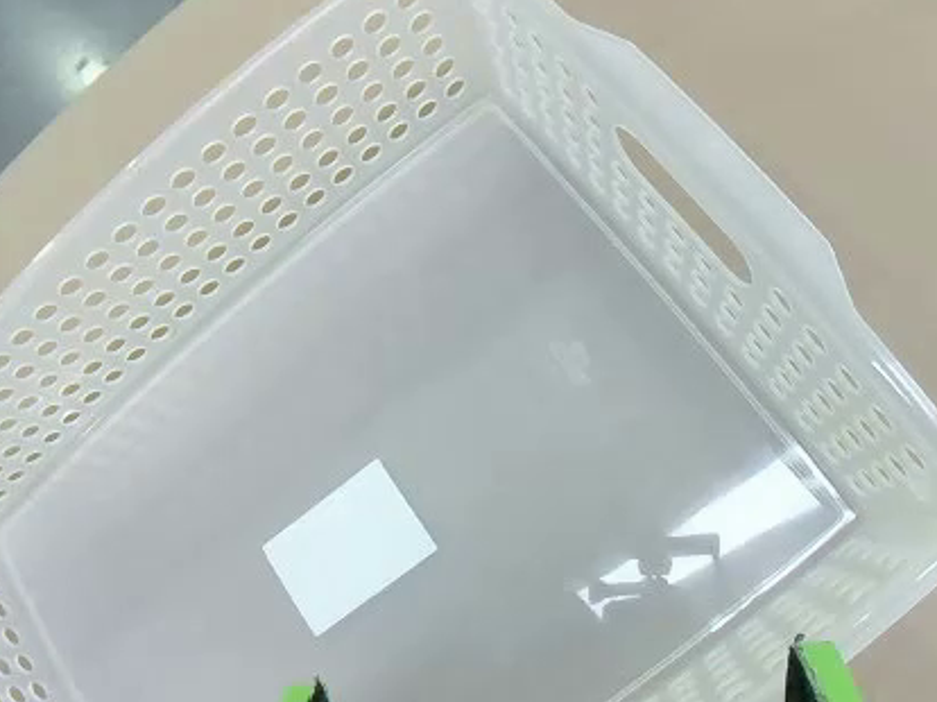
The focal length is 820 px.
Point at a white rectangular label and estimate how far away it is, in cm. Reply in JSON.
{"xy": [349, 546], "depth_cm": 25.3}
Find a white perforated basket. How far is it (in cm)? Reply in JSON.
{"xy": [209, 211], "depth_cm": 23.2}
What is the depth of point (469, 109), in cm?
26.6
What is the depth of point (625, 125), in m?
0.20
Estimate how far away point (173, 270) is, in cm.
24.2
